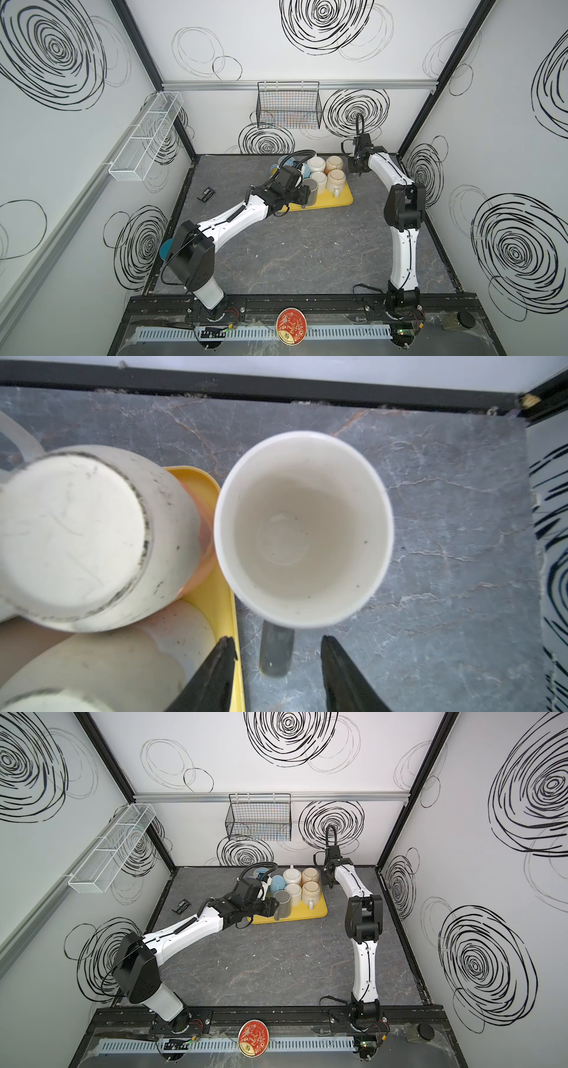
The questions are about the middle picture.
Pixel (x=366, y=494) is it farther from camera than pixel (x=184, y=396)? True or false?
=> False.
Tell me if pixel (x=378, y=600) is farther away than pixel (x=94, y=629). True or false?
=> True.
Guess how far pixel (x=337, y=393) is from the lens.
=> 0.213 m.
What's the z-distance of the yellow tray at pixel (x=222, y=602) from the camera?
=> 0.177 m.
